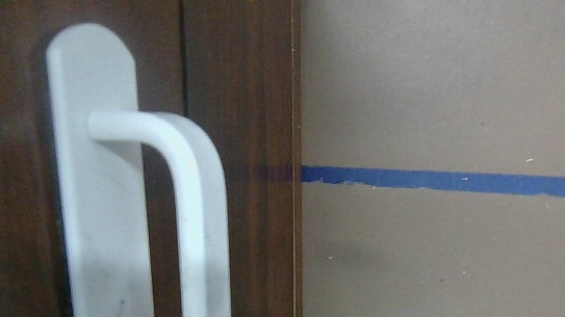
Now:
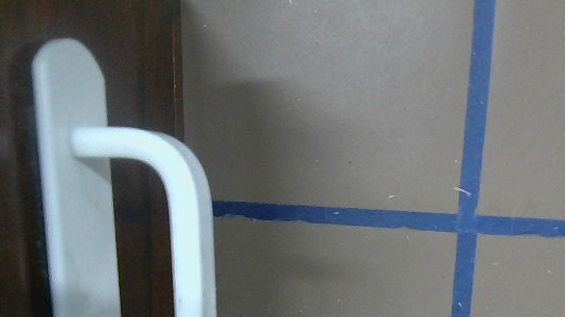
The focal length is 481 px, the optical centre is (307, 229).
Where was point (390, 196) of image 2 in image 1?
[528, 160]
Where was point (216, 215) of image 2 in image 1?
[332, 183]
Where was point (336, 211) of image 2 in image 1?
[465, 177]
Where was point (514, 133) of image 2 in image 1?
out of view
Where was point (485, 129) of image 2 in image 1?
out of view
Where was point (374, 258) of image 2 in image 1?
[506, 227]
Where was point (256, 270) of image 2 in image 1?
[374, 240]
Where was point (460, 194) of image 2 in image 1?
out of view
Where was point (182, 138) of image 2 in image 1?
[300, 103]
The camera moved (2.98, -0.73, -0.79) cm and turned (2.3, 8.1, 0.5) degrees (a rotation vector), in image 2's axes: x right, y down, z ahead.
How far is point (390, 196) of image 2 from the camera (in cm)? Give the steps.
Match in image 1: (528, 160)
Lens distortion: small
Corrected for the turn = (528, 160) rotated by (-2.3, -8.1, -0.5) degrees = (449, 181)
Parallax in x = 449 - 390 = 59 px
Pixels from centre = 449 - 307 = 142 px
Depth = (focal length * move right - pixels from centre * move ahead) / parallax = (481 * 2.98 - 142 * (-0.79)) / 59 = (1433.38 - (-112.18)) / 59 = 1545.56 / 59 = 26.2 cm
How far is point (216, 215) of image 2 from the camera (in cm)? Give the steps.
Match in image 1: (332, 183)
Lens distortion: small
Corrected for the turn = (332, 183) rotated by (-2.3, -8.1, -0.5) degrees = (264, 202)
Parallax in x = 264 - 216 = 48 px
Pixels from centre = 264 - 307 = -43 px
Depth = (focal length * move right - pixels from centre * move ahead) / parallax = (481 * 2.98 - (-43) * (-0.79)) / 48 = (1433.38 - 33.97) / 48 = 1399.41 / 48 = 29.2 cm
